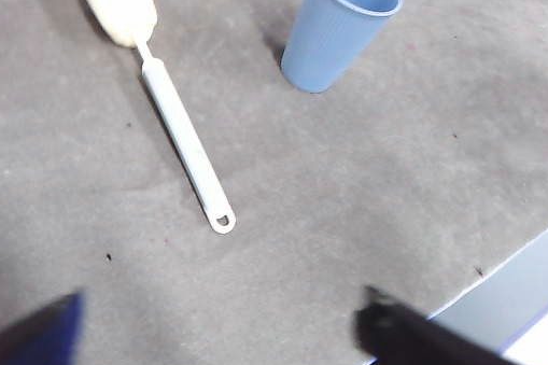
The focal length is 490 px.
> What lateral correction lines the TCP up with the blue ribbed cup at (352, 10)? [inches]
4.1 in right
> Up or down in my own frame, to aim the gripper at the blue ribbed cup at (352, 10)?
up
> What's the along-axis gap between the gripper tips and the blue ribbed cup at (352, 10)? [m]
~0.323 m
